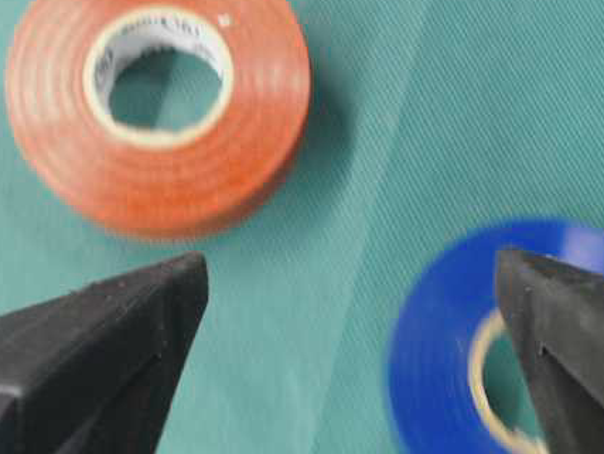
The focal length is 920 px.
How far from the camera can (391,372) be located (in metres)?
0.208

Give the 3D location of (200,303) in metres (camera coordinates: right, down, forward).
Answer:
(-0.017, 0.013, 0.156)

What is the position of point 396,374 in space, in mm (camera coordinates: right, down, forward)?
(22, 33, 208)

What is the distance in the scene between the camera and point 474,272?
0.700 feet

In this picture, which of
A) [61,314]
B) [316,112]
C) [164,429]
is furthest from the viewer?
[316,112]

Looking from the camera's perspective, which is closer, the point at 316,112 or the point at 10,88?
the point at 10,88

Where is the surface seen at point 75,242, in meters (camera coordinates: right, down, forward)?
(-0.056, 0.004, 0.233)

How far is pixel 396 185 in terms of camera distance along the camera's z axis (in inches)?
9.40

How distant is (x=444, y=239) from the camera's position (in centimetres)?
23.5

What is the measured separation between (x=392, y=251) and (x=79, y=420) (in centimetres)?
13.7

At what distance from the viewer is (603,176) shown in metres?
0.240

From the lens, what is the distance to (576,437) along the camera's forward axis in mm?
122

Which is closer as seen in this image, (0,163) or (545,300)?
(545,300)

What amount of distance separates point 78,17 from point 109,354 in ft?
0.440

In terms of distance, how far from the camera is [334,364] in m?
0.226

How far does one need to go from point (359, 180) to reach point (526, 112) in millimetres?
49

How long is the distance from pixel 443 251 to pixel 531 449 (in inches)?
1.93

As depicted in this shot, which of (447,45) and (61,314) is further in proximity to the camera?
(447,45)

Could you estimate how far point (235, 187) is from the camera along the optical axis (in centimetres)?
21.8

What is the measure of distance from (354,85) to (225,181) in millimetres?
50

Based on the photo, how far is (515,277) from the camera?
14.3cm

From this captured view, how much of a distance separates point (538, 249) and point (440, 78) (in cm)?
5.9

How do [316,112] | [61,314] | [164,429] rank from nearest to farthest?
[61,314] < [164,429] < [316,112]
